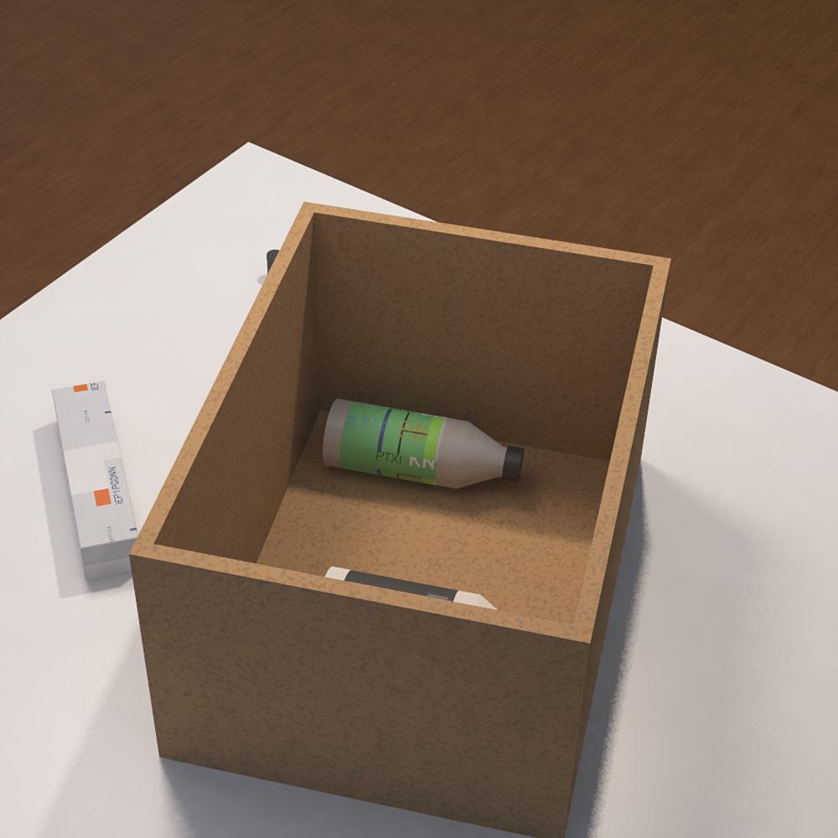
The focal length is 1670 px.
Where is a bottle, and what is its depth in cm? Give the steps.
Location: (415, 447)
Endpoints: (325, 430), (521, 465)
Size in pixels = √((521 - 325)² + (465 - 430)²) = 199 px
Physical size ≈ 16.7 cm
Distance = focal length × physical size / size in pixels = 1670 × 16.7 / 199 = 140.1 cm
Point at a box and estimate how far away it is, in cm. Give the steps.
Location: (95, 478)
Endpoints: (69, 484), (124, 474)
Size in pixels = √((124 - 69)² + (484 - 474)²) = 56 px
Physical size ≈ 4.5 cm
Distance = focal length × physical size / size in pixels = 1670 × 4.5 / 56 = 134.2 cm
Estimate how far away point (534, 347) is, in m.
1.392
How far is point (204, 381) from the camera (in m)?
1.529
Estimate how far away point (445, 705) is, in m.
1.104
